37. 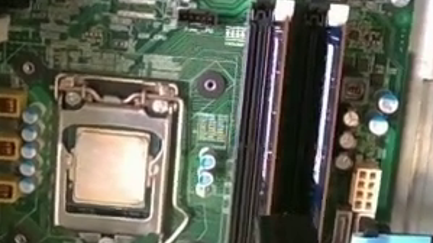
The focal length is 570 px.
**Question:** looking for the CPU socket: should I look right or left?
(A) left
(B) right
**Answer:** (A)

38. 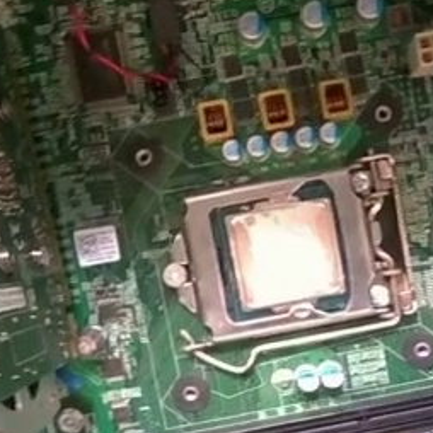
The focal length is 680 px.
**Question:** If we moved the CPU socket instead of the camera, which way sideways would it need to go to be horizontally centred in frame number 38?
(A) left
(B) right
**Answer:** (A)

